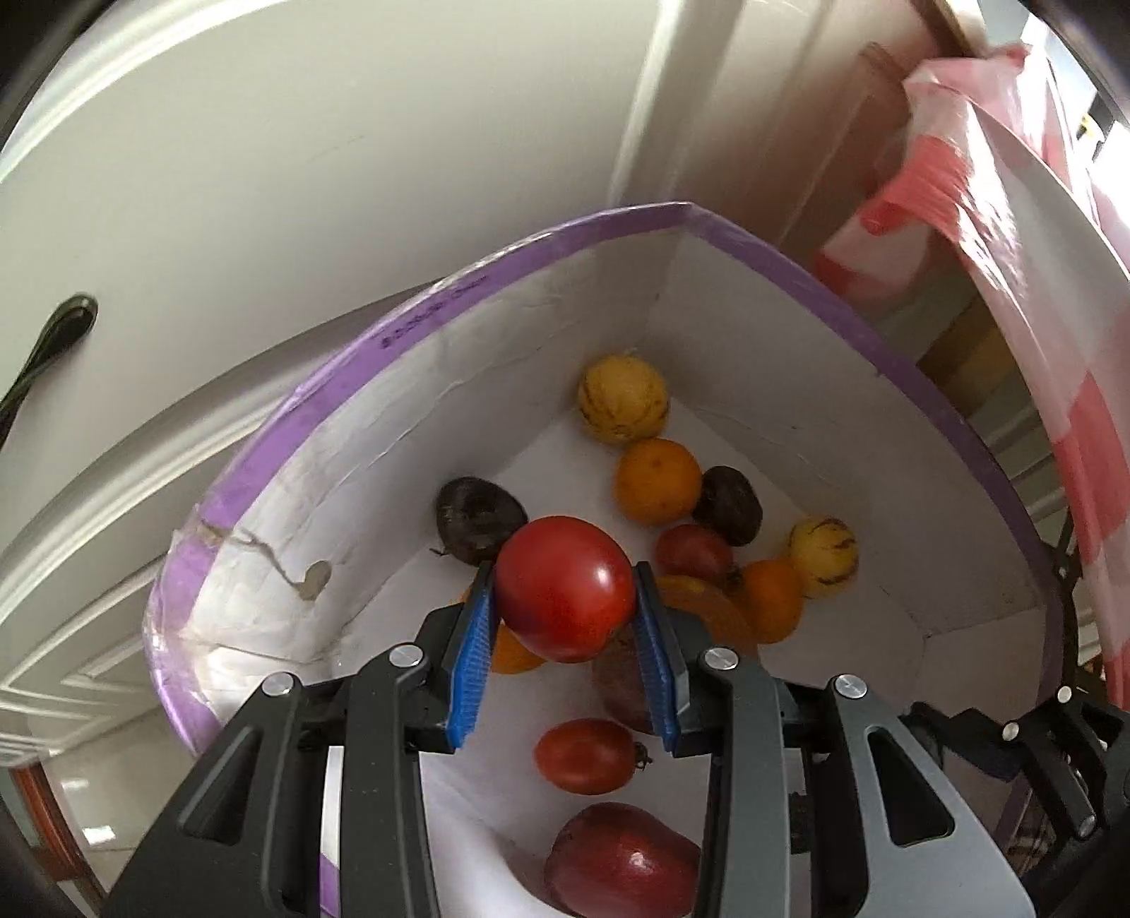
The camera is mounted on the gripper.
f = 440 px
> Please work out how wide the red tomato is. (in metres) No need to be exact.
Something like 0.04 meters.
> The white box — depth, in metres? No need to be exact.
The depth is 0.17 meters.
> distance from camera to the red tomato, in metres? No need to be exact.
About 0.10 meters.
